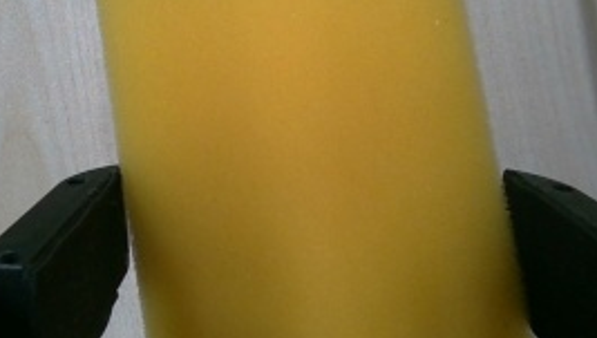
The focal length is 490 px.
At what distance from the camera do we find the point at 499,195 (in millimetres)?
85

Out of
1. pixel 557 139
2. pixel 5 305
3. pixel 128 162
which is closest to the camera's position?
pixel 5 305

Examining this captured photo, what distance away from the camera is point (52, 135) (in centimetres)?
12.6

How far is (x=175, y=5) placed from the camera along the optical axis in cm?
7.8

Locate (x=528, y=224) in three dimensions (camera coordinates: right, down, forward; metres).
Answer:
(0.037, 0.009, 0.081)

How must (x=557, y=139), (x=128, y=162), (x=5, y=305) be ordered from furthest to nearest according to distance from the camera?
1. (x=557, y=139)
2. (x=128, y=162)
3. (x=5, y=305)

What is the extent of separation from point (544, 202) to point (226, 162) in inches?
1.95

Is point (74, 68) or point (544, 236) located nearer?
point (544, 236)

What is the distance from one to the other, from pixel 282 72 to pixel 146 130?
24 mm

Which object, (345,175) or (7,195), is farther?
(7,195)

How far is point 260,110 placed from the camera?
7.7 cm

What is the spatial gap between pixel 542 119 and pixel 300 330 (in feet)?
0.282

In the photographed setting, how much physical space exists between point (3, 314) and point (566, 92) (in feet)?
0.424

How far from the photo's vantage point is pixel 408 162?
7.9 centimetres

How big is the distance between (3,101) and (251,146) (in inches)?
3.53

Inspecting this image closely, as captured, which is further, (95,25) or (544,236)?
(95,25)

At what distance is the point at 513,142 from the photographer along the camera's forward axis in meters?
0.125

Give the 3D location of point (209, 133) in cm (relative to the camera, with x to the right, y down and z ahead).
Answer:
(-1.4, -0.6, 7.7)

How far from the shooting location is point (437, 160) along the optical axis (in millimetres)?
80

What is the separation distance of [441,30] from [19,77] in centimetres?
11.0

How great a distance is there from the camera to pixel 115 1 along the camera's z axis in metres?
0.079

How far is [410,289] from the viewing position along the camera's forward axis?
7.8cm

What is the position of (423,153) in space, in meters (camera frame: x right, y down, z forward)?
(0.020, -0.003, 0.079)
